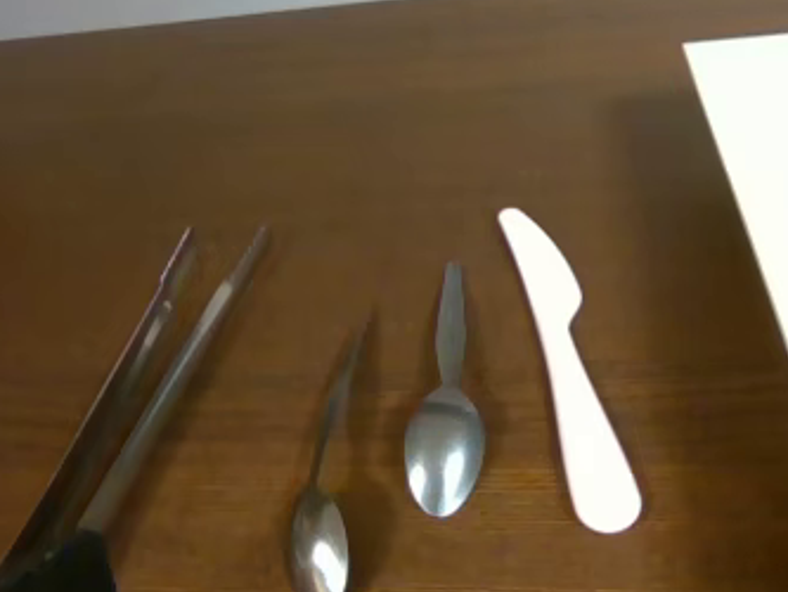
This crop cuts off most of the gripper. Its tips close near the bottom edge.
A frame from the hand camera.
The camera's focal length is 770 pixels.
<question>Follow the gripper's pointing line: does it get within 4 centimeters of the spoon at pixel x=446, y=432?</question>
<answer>no</answer>
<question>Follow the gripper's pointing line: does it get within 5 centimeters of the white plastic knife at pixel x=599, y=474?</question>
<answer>no</answer>
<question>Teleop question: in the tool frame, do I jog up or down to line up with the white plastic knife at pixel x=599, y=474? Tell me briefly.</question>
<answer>Shift down.</answer>
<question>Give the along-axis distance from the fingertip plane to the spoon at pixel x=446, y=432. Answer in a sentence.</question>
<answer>In the gripper's forward direction, the gap from the tips to the spoon at pixel x=446, y=432 measures 15.2 centimeters.</answer>
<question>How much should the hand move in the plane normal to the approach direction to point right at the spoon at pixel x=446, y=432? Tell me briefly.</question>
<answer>Move 1.3 centimeters to the left and 9.0 centimeters down.</answer>
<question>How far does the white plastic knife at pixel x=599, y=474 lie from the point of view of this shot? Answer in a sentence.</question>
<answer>From the lens, the white plastic knife at pixel x=599, y=474 is about 26.4 centimeters away.</answer>
